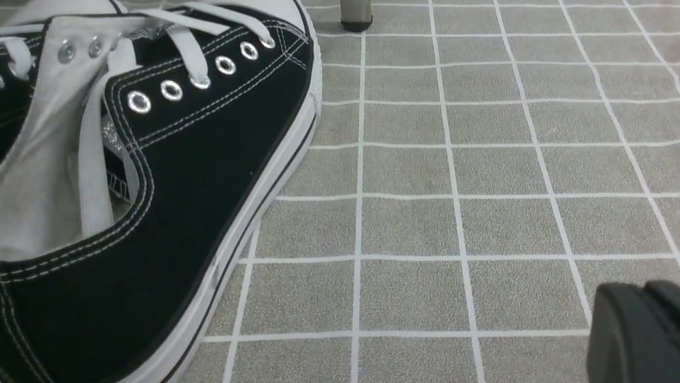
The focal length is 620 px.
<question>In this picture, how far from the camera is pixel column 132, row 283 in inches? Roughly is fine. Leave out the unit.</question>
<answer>8</answer>
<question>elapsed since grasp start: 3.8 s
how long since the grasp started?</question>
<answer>3.8 s</answer>
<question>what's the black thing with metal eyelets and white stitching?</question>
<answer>It's a black canvas sneaker.</answer>
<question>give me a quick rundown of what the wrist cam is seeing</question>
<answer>A black canvas sneaker with white laces and a white sole fills the left side, with part of another one at the far left edge. They're on a grey floor marked with a grid of pale lines. A metal leg or post with a dark foot shows at the top, and a dark gripper part is in the bottom right corner.</answer>
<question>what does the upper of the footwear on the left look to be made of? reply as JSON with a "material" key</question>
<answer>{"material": "canvas"}</answer>
